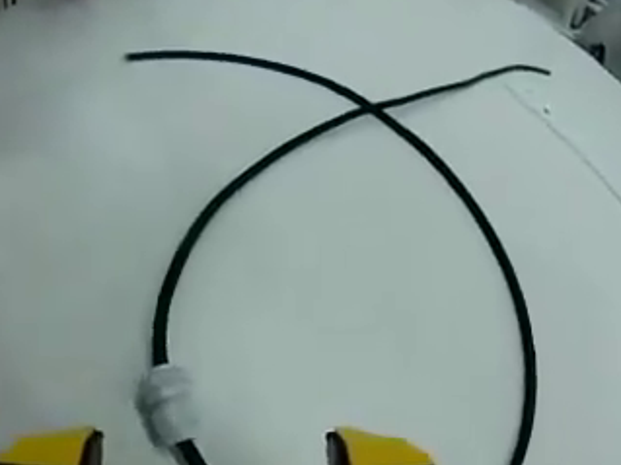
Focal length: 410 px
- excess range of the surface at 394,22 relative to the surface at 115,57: 0.160 m
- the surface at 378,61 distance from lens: 0.383 m
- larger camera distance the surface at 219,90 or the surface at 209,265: the surface at 219,90
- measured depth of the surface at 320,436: 0.163 m
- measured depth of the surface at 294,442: 0.159 m
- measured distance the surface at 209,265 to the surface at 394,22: 0.425 m
